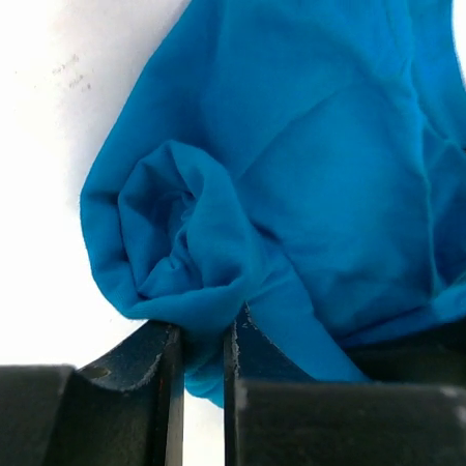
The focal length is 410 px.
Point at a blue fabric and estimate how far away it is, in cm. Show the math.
Location: (283, 170)
Edge pixels: (104, 293), (462, 83)
Apparent size = √((462 - 104)² + (293 - 83)²) = 415 px
True size ≈ 16.2 cm
Distance = focal length · true size / apparent size = 410 · 16.2 / 415 = 16.0 cm
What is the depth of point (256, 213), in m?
0.161
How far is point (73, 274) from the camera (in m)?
0.161
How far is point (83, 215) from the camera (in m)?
0.134
